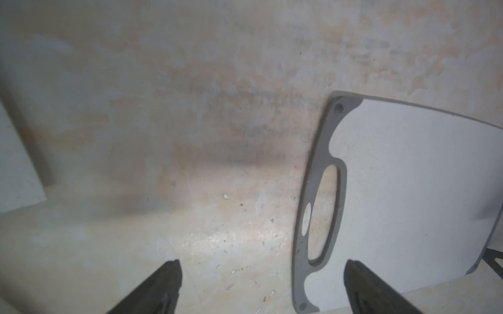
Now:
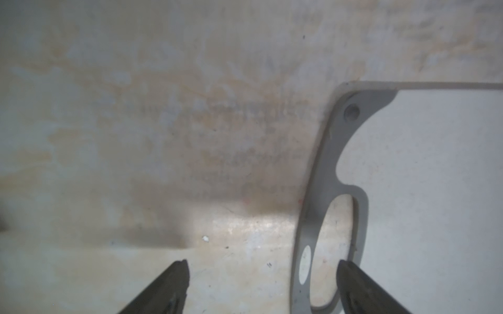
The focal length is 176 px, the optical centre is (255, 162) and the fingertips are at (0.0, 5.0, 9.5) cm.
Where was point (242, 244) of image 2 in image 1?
[253, 201]
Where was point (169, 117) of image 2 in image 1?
[209, 96]
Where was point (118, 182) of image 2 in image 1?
[162, 144]
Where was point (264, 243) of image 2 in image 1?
[270, 201]
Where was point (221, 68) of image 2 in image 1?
[248, 66]
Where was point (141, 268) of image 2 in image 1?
[168, 224]
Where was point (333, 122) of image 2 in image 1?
[328, 113]
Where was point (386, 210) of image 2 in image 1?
[357, 178]
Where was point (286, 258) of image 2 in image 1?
[285, 214]
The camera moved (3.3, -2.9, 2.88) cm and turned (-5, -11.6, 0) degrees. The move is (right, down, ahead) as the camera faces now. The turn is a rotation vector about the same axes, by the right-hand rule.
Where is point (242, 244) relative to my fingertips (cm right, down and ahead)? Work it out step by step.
In image 1: (253, 201)
Lens distortion: small
Without the rotation = (253, 201) rotated by (5, 11.6, 0) degrees = (289, 186)
Disparity in y = 186 - 244 = -58 px
Pixels from centre = 186 - 162 = 24 px
Depth = (focal length * move down - pixels from centre * move ahead) / disparity = (176 * (-2.9) - 24 * 2.88) / (-58) = (-510.4 - 69.12) / (-58) = -579.52 / (-58) = 10.0 cm
Right of the camera: about -0.8 cm
Down from the camera: about 4.3 cm
Offset = (right, down, depth) - fingertips = (-0.8, 4.3, 10.0) - (0.0, 5.0, 9.5) = (-0.8, -0.7, 0.5) cm
Between the fingers? maybe
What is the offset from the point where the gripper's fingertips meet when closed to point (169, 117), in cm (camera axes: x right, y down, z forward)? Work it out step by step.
In image 1: (209, 96)
Lens distortion: small
Without the rotation = (209, 96) rotated by (5, 11.6, 0) degrees = (245, 80)
Disparity in x = 245 - 169 = 76 px
Pixels from centre = 245 - 255 = -10 px
Depth = (focal length * move right - pixels from centre * move ahead) / disparity = (176 * 3.3 - (-10) * 2.88) / 76 = (580.8 - (-28.8)) / 76 = 609.6 / 76 = 8.0 cm
Right of the camera: about -3.9 cm
Down from the camera: about -1.9 cm
Offset = (right, down, depth) - fingertips = (-3.9, -1.9, 8.0) - (0.0, 5.0, 9.5) = (-3.9, -6.9, -1.5) cm
Between the fingers? no
